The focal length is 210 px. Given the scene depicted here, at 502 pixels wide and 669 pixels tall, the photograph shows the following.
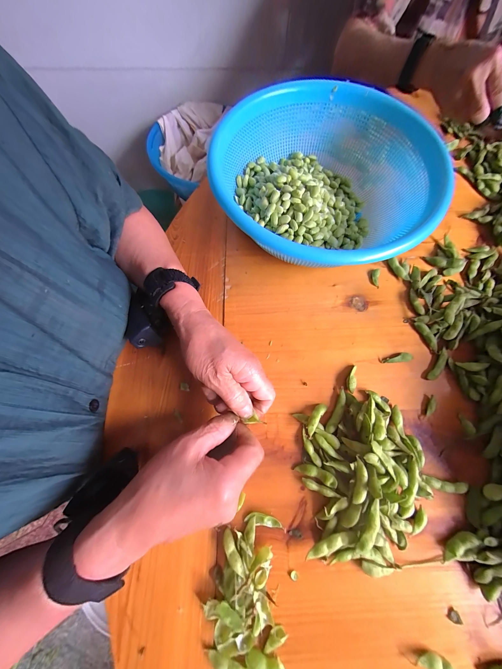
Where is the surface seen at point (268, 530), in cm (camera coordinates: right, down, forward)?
(1.9, 20.8, 22.6)

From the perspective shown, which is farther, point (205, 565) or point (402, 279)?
point (402, 279)

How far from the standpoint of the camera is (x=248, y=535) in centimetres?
22.1

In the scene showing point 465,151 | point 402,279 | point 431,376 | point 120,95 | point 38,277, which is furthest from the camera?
point 120,95

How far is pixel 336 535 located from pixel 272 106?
0.518m

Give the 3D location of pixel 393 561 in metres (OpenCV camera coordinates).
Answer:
(0.145, 0.231, 0.218)

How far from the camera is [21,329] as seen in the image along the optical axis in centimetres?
15.2

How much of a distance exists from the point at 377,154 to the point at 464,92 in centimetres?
17.2

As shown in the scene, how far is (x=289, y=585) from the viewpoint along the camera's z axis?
0.215m

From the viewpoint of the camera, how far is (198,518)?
0.163 meters

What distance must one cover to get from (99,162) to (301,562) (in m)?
0.437

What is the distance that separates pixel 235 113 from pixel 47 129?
0.704ft

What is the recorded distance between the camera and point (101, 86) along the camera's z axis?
2.639ft

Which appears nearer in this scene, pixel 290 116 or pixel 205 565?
pixel 205 565

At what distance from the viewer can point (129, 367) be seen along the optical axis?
27.7 centimetres

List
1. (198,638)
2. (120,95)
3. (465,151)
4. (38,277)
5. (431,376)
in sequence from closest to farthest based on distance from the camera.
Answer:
(38,277) → (198,638) → (431,376) → (465,151) → (120,95)

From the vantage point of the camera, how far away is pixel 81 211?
0.637 ft

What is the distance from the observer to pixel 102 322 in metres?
0.217

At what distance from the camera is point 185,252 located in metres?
0.331

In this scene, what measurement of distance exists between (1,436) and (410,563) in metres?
0.382

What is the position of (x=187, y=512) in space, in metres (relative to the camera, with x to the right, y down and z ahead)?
(-0.048, 0.134, 0.161)

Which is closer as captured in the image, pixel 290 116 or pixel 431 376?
pixel 431 376

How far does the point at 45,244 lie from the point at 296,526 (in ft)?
1.156
